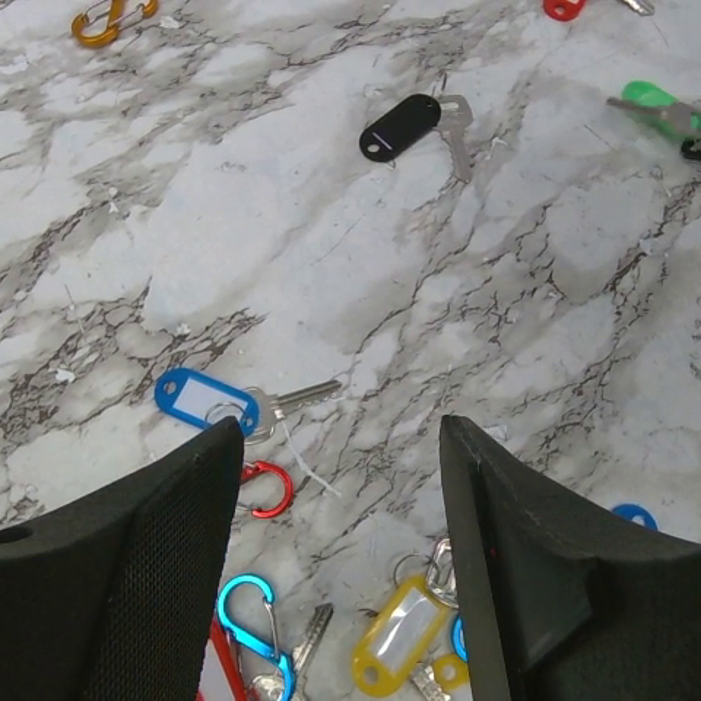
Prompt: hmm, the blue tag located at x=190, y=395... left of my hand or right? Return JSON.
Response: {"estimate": "left"}

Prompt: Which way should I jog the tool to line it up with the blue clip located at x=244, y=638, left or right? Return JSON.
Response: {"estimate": "left"}

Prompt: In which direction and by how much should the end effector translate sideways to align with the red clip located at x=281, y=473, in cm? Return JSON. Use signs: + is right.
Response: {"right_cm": -2.9}

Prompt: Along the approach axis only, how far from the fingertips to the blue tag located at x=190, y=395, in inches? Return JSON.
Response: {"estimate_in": 2.6}

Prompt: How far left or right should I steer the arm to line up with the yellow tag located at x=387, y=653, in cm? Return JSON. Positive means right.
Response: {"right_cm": 1.4}

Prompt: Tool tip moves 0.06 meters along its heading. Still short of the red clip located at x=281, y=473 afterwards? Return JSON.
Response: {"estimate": false}

